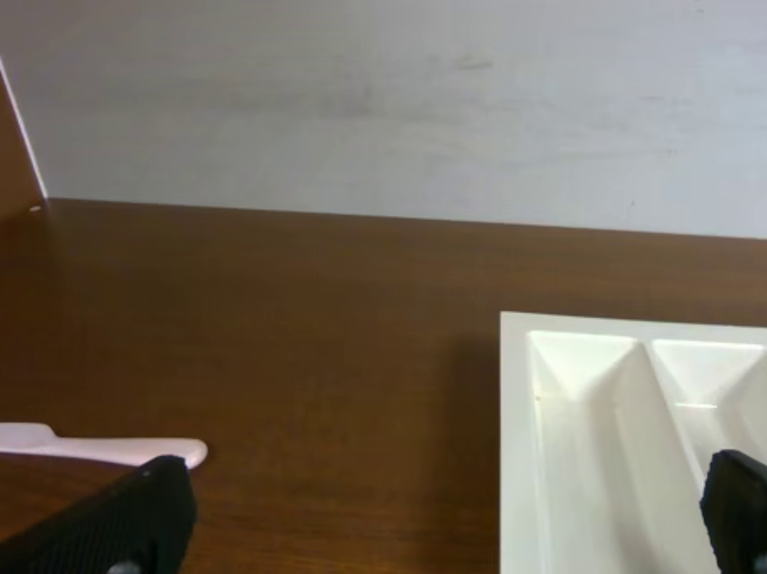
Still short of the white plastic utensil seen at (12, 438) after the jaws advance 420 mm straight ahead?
nope
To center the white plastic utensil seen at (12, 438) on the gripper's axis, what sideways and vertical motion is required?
left: 264 mm, down: 148 mm
